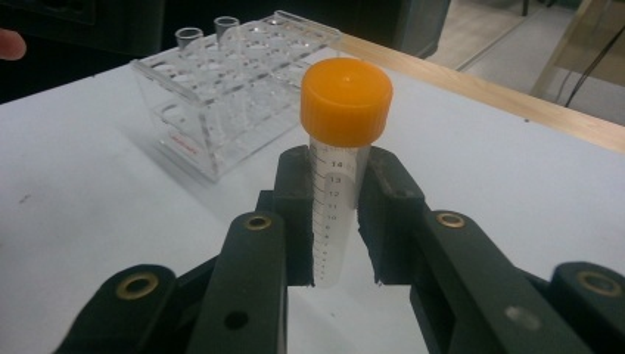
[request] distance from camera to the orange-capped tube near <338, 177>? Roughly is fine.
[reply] 8 cm
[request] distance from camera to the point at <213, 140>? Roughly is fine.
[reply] 23 cm
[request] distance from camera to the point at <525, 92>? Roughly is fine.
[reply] 173 cm
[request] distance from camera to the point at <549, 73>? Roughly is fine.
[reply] 126 cm
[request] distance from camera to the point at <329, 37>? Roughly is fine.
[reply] 28 cm
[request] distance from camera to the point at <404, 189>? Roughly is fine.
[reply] 8 cm
